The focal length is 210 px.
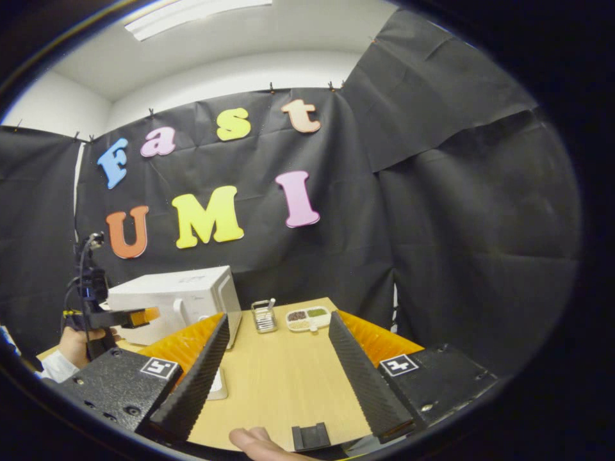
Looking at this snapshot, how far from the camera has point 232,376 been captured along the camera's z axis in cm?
36.4

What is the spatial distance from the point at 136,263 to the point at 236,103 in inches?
46.68

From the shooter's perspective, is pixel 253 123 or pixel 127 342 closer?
pixel 127 342

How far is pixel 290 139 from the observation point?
38.59 inches

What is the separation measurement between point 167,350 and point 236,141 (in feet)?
3.64

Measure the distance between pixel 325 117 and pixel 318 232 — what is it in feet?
2.41

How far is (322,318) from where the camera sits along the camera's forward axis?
65.4 centimetres

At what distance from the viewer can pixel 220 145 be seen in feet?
3.06

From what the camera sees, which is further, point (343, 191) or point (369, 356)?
point (343, 191)

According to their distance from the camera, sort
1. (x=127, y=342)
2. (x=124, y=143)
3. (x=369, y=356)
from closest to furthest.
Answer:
1. (x=369, y=356)
2. (x=127, y=342)
3. (x=124, y=143)

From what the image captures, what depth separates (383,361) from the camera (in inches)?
2.87

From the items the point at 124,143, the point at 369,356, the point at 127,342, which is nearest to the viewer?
the point at 369,356

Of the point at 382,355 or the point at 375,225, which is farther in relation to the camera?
the point at 375,225

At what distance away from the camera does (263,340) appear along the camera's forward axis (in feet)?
1.82

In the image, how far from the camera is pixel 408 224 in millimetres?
816

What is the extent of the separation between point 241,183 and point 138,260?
717 mm

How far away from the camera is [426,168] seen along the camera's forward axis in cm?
63.9

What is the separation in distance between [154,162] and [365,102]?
1197 mm

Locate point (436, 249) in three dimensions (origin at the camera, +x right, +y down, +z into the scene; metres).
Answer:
(0.501, 0.076, 0.673)

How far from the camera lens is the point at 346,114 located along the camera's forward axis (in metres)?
1.00

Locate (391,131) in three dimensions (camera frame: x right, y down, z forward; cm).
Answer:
(38.9, -48.1, 74.8)

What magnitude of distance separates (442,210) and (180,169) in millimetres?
1206

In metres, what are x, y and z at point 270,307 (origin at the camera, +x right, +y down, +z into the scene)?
(-0.114, 0.283, 0.618)
